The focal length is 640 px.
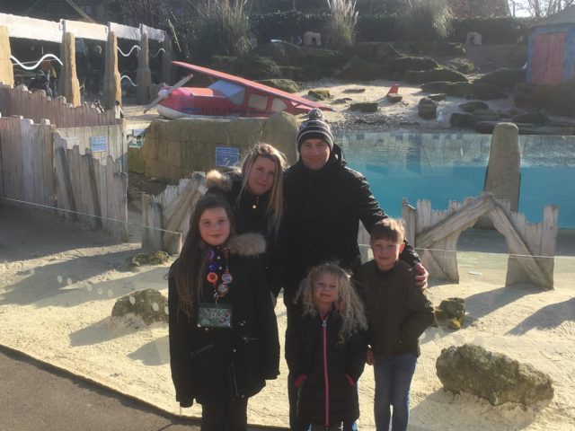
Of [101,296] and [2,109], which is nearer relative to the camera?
[101,296]

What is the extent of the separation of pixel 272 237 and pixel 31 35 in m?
15.5

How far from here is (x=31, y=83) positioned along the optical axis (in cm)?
1981

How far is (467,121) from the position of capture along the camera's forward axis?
20.8 metres

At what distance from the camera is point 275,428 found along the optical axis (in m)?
3.36

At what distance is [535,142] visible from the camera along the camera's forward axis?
13773mm

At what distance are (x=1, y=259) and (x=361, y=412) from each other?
4490mm

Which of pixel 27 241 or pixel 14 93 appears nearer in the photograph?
pixel 27 241

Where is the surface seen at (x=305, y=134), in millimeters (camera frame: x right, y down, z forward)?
(88, -390, 3047)

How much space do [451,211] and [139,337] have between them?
10.3 ft

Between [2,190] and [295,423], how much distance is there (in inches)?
278

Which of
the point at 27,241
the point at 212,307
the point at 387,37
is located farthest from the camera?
the point at 387,37

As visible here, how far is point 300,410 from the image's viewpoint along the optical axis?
2.91m

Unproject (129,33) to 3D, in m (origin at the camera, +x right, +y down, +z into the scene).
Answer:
(-5.86, -6.77, 23.64)

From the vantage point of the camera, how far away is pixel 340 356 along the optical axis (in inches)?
113

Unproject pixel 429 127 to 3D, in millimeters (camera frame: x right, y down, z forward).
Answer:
(4618, -2888, 20750)

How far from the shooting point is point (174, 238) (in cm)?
677

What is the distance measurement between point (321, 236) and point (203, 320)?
72 centimetres

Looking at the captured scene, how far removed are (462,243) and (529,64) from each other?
62.4 feet

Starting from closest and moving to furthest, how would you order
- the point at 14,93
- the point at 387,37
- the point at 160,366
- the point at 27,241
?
1. the point at 160,366
2. the point at 27,241
3. the point at 14,93
4. the point at 387,37

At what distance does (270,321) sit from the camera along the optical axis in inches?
113

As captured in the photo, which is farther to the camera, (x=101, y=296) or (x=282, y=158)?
(x=101, y=296)

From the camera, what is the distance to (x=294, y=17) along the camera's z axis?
33719 mm
